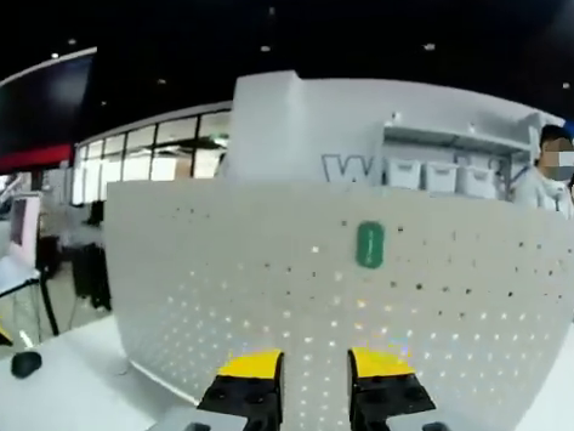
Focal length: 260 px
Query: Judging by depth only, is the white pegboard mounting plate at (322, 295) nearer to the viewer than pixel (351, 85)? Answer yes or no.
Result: Yes
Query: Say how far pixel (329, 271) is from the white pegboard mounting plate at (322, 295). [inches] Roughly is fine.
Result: Roughly 1 inch.
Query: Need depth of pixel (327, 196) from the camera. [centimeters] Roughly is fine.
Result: Around 24 centimeters.
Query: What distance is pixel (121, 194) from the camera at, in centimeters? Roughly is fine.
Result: Around 36 centimeters.
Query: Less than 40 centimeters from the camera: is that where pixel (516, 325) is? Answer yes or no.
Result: Yes
